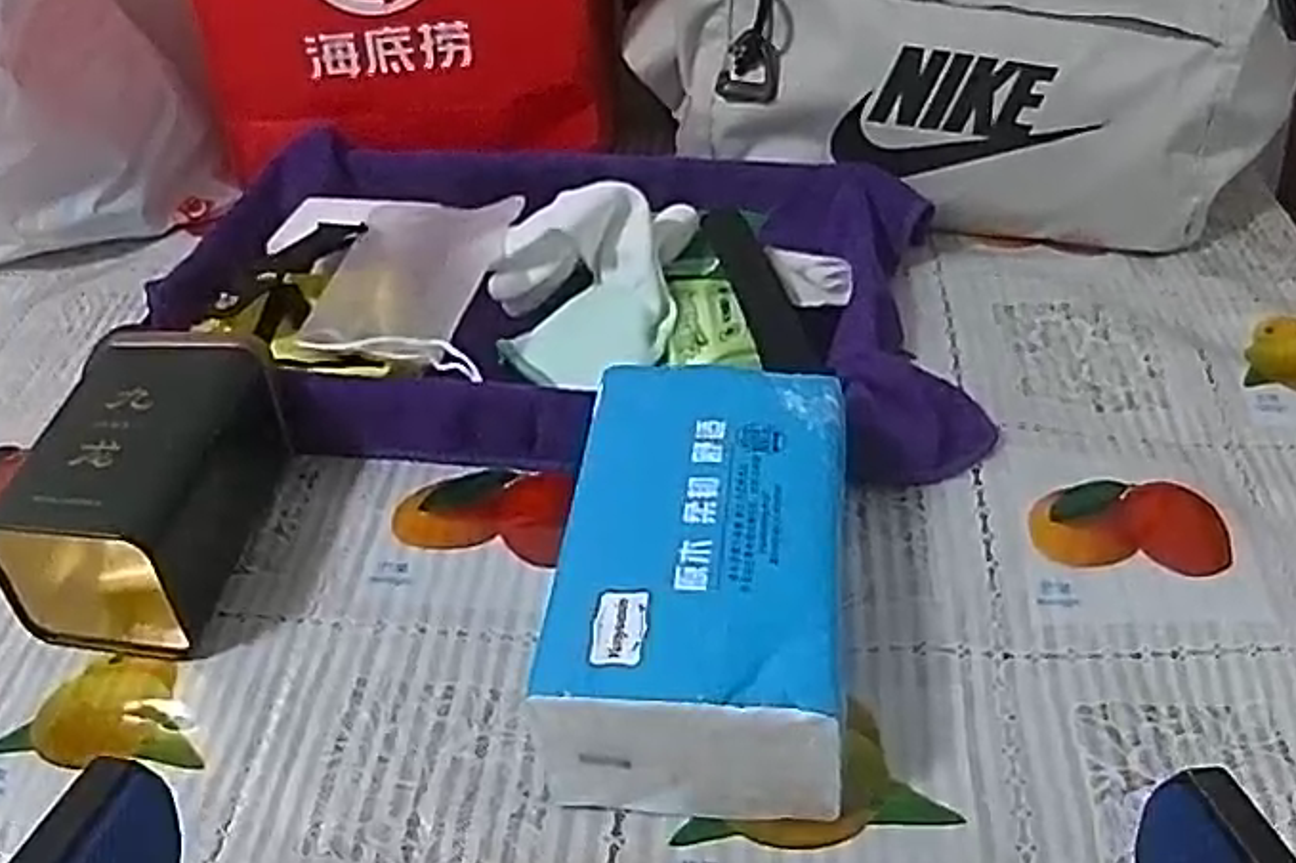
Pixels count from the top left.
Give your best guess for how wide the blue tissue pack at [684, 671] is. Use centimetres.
8.5 centimetres

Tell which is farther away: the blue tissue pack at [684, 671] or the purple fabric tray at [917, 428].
the purple fabric tray

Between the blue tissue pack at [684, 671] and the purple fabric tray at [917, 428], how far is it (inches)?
6.8 inches

